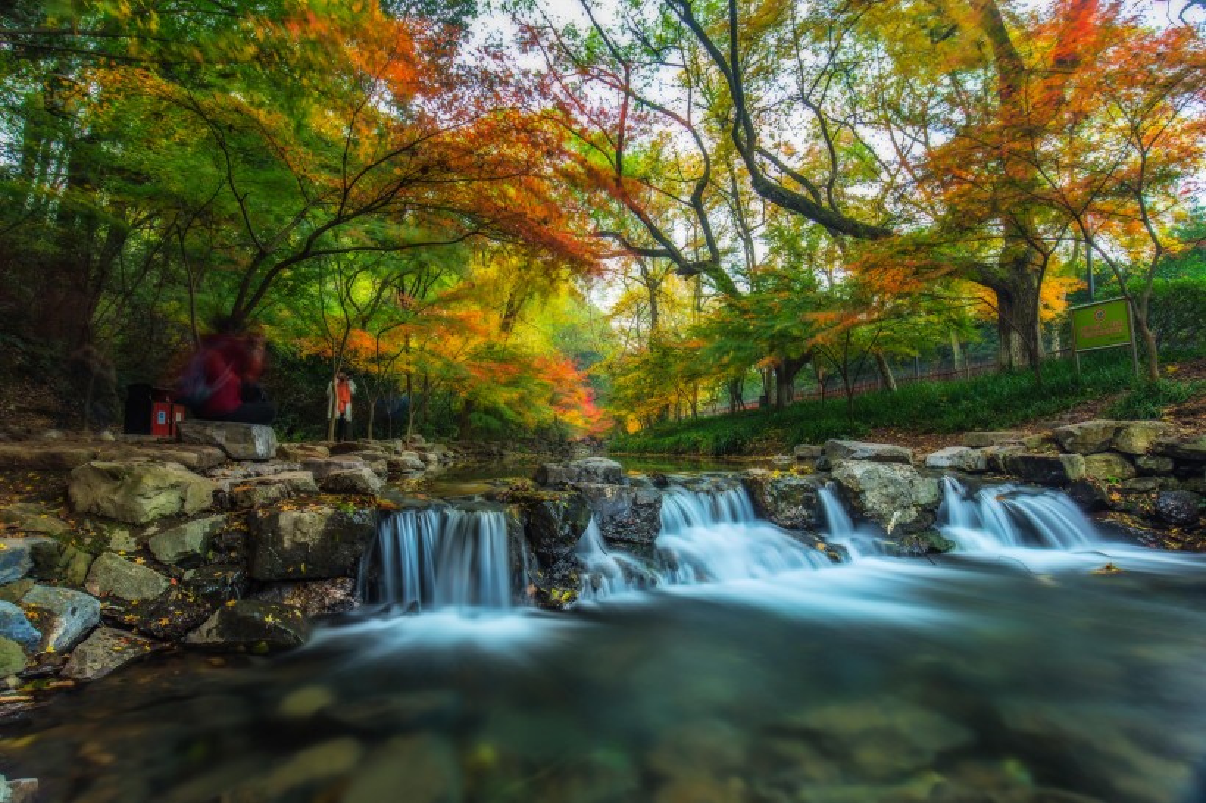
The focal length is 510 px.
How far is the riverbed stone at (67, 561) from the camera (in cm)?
320.5
